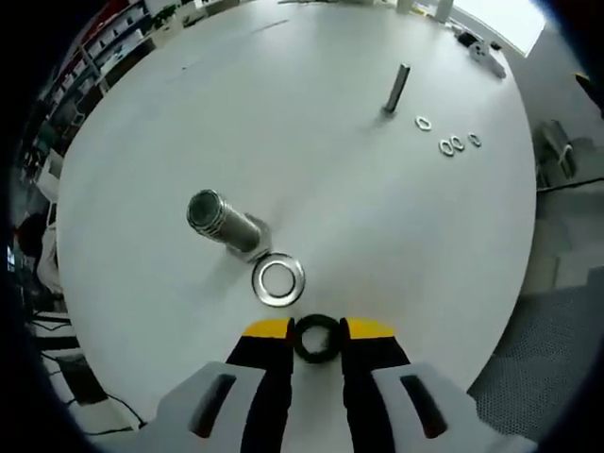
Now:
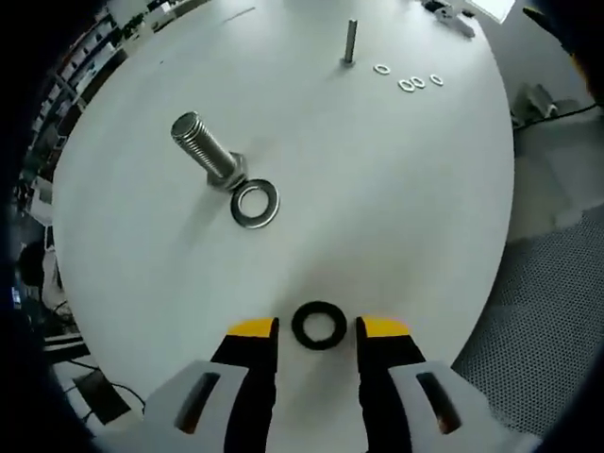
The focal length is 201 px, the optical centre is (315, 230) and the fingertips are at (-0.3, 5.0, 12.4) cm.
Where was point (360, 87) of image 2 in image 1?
[399, 143]
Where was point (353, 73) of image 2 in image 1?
[393, 125]
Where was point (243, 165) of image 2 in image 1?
[267, 236]
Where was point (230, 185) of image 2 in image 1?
[252, 258]
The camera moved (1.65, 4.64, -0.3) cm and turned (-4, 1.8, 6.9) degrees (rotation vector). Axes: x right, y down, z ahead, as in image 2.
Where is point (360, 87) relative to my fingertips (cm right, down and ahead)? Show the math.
Same point in image 1: (399, 143)
Lens distortion: too large to triangulate
Depth by eye ≈ 15.6 cm
Right of the camera ≈ 4.5 cm
Down from the camera ≈ -14.0 cm
Offset = (right, down, depth) - fingertips = (4.5, -14.0, 15.6) - (-0.3, 5.0, 12.4) = (4.8, -19.0, 3.2) cm
Would closing now pinch that exact spot? no
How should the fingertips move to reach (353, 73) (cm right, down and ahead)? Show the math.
Same point in image 1: (393, 125)
Lens distortion: too large to triangulate
Depth by eye ≈ 16.0 cm
Right of the camera ≈ 4.0 cm
Down from the camera ≈ -16.5 cm
Offset = (right, down, depth) - fingertips = (4.0, -16.5, 16.0) - (-0.3, 5.0, 12.4) = (4.3, -21.5, 3.6) cm
Would closing now pinch that exact spot? no
